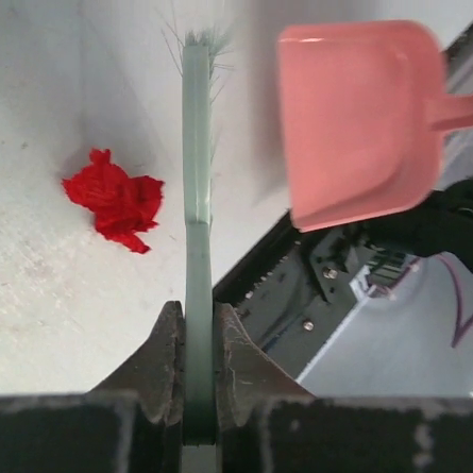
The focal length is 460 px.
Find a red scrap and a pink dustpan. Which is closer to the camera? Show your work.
Red scrap: at (122, 197), depth: about 29.3 cm
Pink dustpan: at (369, 111), depth: about 36.6 cm
Comparison: 29.3 < 36.6
Closer to the camera: red scrap
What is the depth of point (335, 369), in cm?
48.5
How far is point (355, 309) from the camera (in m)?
0.483
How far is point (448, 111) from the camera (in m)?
0.349
